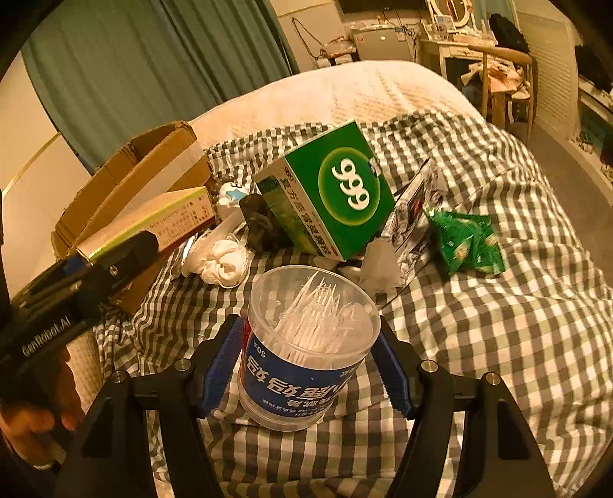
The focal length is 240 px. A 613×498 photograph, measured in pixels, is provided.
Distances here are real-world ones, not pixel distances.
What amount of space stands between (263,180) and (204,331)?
163 mm

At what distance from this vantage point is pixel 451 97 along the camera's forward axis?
10.95 inches

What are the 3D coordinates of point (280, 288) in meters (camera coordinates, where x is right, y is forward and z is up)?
(-0.012, 0.111, -0.015)

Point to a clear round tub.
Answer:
[307, 345]

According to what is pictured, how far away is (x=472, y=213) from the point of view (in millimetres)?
194

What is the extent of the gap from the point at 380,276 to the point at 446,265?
0.220 feet

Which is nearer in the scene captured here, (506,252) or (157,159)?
(506,252)

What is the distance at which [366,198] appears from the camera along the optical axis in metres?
0.18

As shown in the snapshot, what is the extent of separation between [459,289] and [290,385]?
0.16 m

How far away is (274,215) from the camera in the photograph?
0.22 metres

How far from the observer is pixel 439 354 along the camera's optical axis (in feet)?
0.45

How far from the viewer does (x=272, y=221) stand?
24.5 cm

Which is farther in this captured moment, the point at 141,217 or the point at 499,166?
the point at 499,166

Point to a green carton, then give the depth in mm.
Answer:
(330, 192), 163 mm

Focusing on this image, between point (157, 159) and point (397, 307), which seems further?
point (157, 159)

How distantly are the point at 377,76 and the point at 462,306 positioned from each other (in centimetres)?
44.7

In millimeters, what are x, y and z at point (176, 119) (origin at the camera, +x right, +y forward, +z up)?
(-1036, 1452, 1097)

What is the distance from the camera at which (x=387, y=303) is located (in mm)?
186

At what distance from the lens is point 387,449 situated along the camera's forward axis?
11.3 cm

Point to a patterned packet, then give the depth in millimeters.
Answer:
(414, 215), 178 millimeters
